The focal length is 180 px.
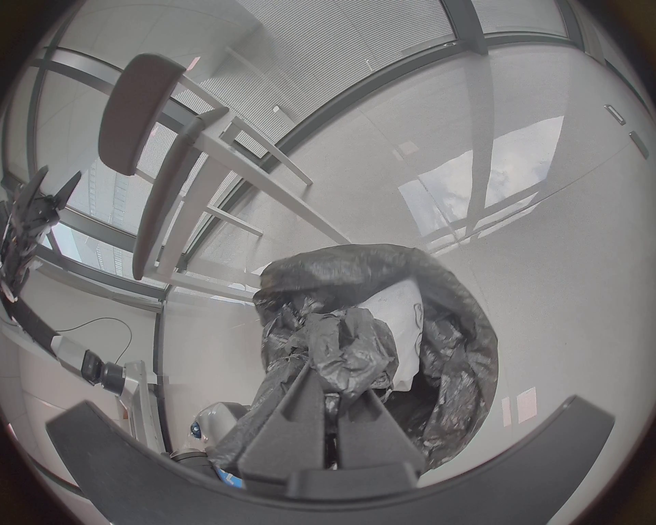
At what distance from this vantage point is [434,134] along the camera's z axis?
423mm

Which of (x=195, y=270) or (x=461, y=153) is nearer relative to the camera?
(x=461, y=153)

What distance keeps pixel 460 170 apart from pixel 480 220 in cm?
15.3

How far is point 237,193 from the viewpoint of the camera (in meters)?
1.095

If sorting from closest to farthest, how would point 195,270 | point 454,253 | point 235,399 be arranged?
point 454,253 → point 235,399 → point 195,270

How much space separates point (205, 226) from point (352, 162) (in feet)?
4.565

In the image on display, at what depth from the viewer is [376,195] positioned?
1.620 feet

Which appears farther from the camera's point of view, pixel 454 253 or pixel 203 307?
pixel 203 307

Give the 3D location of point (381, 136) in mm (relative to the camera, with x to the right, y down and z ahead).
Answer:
(195, -462, 552)

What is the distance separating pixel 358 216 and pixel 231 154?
37.3cm

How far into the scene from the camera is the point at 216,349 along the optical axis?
2.519 ft

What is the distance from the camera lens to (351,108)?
72.6 cm

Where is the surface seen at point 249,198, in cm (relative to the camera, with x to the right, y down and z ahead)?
(-51.0, -41.5, 105.4)

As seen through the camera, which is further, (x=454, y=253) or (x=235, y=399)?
(x=235, y=399)

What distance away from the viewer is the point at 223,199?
1172 mm

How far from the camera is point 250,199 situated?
1034 millimetres

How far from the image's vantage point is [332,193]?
60.7 cm

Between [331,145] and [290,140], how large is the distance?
1.069 feet

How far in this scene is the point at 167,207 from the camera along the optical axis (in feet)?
0.688

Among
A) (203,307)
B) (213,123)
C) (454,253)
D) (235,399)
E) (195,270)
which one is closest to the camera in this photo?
(213,123)

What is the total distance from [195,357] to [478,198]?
155.8cm

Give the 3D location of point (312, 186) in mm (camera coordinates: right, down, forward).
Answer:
(-62, -314, 693)

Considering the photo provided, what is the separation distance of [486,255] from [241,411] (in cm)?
64.1
